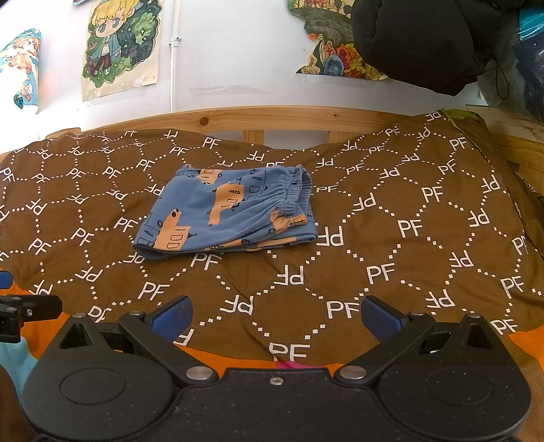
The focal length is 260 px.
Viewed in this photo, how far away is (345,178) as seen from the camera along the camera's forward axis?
0.39 m

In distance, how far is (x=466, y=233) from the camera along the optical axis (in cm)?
25.1

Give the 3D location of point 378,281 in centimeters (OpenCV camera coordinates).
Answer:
(11.0, 6.2, 25.0)

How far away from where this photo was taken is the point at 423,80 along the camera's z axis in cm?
33.1

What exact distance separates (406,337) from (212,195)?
318 mm

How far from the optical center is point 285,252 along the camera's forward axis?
0.967 feet

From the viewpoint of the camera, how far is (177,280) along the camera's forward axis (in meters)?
0.26

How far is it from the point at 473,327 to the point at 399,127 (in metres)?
0.48

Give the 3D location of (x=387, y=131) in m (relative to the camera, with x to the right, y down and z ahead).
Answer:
(0.224, -0.177, 0.458)

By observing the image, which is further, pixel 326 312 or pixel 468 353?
pixel 326 312

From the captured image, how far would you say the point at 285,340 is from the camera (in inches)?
7.76

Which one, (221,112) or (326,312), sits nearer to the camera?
(326,312)

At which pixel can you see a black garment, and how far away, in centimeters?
(423, 38), 27.1 centimeters

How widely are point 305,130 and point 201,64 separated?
30.2 centimetres

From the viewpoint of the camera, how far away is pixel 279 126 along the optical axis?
527mm

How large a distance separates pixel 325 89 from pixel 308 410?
631 millimetres

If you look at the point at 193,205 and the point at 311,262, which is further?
the point at 193,205

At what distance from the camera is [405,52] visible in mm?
302
